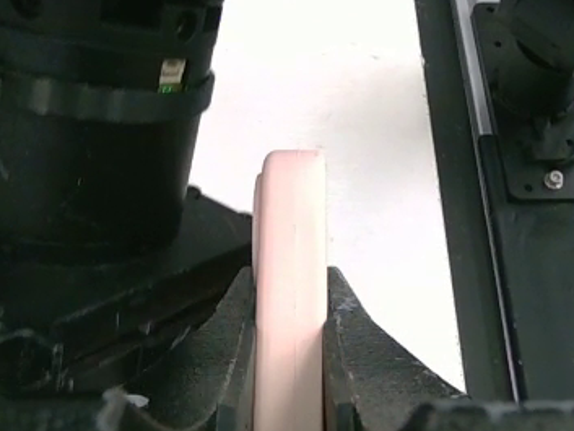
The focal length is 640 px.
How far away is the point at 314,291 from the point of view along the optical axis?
11.3 centimetres

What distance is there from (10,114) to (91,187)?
2.0cm

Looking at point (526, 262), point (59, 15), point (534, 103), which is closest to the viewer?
point (59, 15)

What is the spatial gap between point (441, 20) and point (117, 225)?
50.0cm

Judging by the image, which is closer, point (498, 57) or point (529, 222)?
point (529, 222)

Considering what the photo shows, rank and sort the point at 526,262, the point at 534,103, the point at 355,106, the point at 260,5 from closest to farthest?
the point at 526,262, the point at 534,103, the point at 355,106, the point at 260,5

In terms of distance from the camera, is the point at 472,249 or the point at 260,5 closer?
the point at 472,249

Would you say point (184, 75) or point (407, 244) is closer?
point (184, 75)

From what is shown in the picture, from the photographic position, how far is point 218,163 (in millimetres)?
490

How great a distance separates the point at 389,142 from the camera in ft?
1.648

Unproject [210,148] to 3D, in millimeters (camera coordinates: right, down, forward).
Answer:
(-59, -52, 496)

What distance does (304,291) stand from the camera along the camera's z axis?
0.370 feet

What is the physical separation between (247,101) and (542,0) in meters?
0.231

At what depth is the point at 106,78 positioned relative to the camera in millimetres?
115

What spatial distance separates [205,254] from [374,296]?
30.9cm

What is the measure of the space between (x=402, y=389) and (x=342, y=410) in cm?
1.1

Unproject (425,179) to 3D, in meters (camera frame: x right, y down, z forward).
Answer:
(0.106, -0.027, 0.487)

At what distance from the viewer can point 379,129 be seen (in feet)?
1.663

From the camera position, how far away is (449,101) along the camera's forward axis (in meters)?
0.526

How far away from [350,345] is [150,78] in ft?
0.202

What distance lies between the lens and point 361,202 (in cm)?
47.7

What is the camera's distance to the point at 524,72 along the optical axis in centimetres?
46.7

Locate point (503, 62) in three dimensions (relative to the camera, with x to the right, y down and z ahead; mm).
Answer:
(167, -118, 488)
